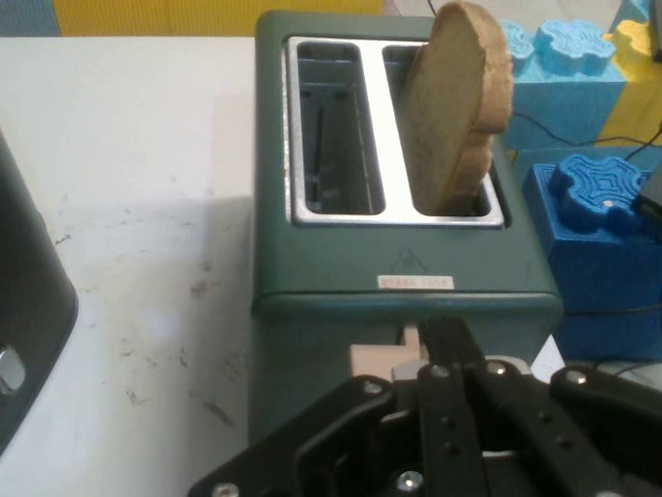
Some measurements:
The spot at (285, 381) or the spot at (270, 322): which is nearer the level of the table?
It's the spot at (285, 381).
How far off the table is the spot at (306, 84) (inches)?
It's 5.2 inches up.
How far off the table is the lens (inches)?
It's 13.8 inches up.
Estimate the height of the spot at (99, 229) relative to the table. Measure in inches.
Its height is 0.0 inches.
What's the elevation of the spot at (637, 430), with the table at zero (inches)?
It's 9.3 inches up.
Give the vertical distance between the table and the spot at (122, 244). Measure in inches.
Its height is 0.0 inches.
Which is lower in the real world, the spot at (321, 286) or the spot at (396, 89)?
The spot at (396, 89) is lower.
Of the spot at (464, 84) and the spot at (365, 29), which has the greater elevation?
The spot at (464, 84) is higher.
